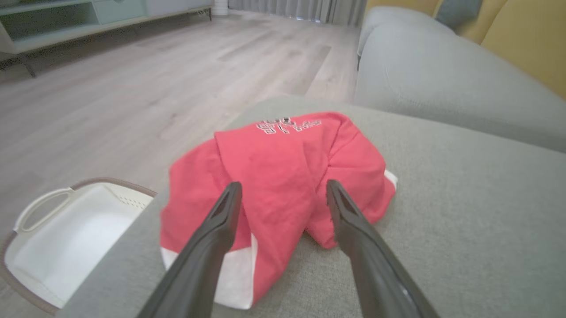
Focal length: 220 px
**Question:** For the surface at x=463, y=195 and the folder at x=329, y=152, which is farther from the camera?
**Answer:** folder not visible

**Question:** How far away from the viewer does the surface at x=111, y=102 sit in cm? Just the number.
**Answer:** 101.5

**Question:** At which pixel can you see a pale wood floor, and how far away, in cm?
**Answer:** x=133, y=88, 112.4 centimeters

